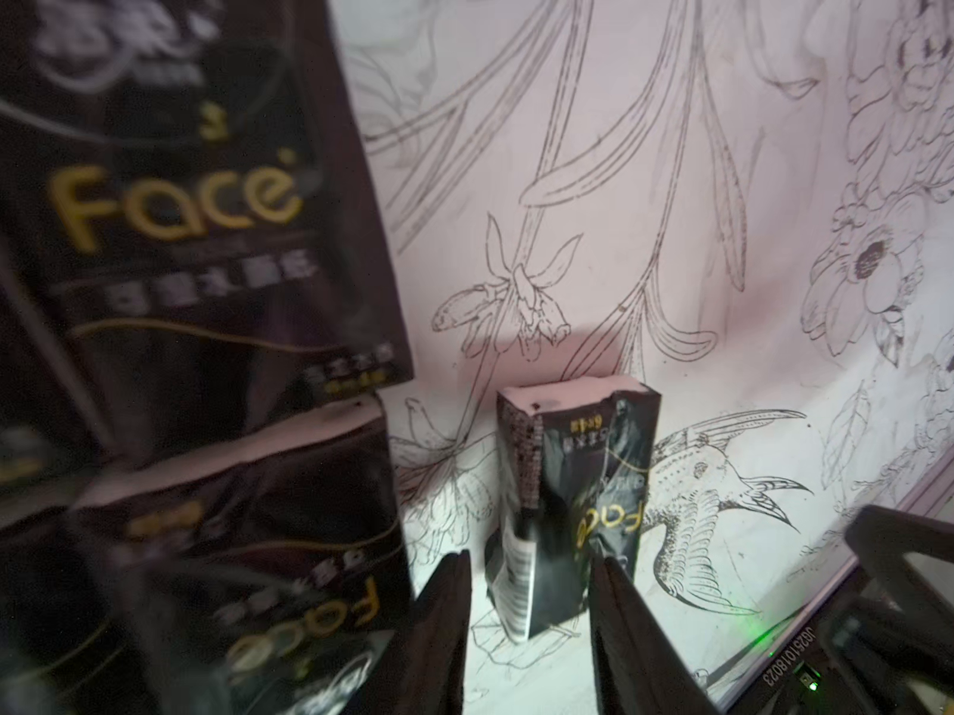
[request] How should the TCP move, along its own three axes, to reach the black Face packet seen at (251, 567) in centimetres?
[reply] Getting the fingertips onto the black Face packet seen at (251, 567) requires moving 4.9 centimeters to the left, 2.5 centimeters up and 1.6 centimeters back.
